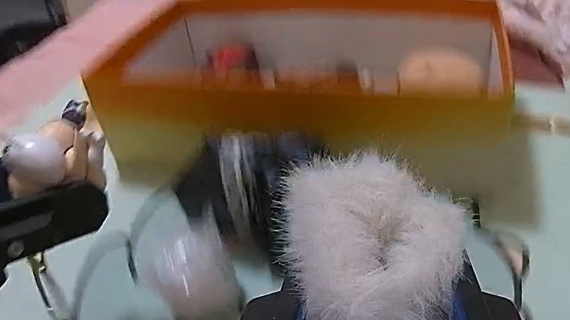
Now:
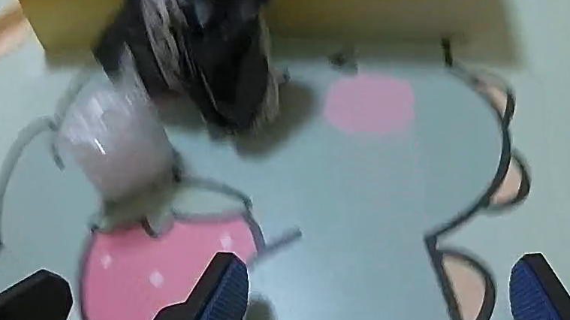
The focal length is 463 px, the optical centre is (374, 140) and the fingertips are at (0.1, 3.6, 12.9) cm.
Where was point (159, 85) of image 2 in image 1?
[230, 230]
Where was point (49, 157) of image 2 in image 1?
[125, 270]
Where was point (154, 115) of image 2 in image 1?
[226, 257]
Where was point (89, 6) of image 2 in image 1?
[164, 139]
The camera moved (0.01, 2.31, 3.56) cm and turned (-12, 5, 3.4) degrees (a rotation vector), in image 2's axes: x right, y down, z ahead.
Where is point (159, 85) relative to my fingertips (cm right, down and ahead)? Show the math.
Same point in image 1: (230, 230)
Lens distortion: too large to triangulate
Estimated depth ≈ 15.1 cm
Right of the camera ≈ -7.6 cm
Down from the camera ≈ -2.0 cm
From the fingertips = (right, down, depth) - fingertips = (-7.6, -2.0, 15.1) - (0.1, 3.6, 12.9) = (-7.7, -5.6, 2.2) cm
Between the fingers? no
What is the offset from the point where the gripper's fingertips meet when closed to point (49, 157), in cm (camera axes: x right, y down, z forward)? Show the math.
Same point in image 1: (125, 270)
Lens distortion: too large to triangulate
Estimated depth ≈ 15.9 cm
Right of the camera ≈ -13.6 cm
Down from the camera ≈ 0.7 cm
From the fingertips = (right, down, depth) - fingertips = (-13.6, 0.7, 15.9) - (0.1, 3.6, 12.9) = (-13.7, -2.9, 3.0) cm
Between the fingers? no
